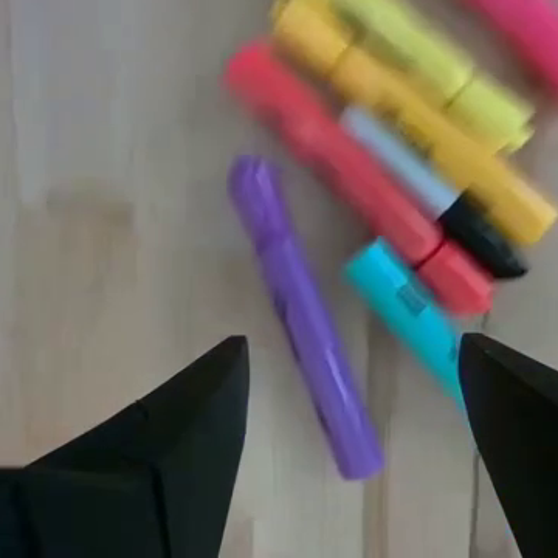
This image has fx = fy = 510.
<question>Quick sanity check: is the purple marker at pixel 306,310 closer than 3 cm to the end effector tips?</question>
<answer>no</answer>
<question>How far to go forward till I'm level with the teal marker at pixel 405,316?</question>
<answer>Approximately 6.5 cm.</answer>
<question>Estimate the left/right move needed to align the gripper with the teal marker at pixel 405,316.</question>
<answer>Roughly 2.0 cm to the right for the teal marker at pixel 405,316.</answer>
